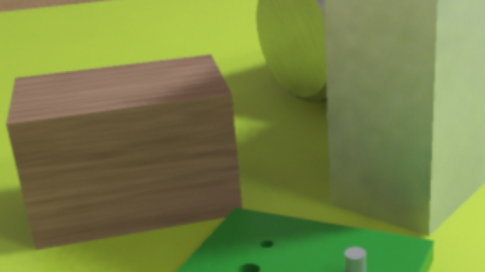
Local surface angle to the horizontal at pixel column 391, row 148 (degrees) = 90
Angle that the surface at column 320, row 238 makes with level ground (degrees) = 0
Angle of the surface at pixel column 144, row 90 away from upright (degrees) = 90
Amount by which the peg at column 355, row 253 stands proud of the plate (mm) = 10
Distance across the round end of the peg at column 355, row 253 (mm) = 7
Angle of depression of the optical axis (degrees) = 24
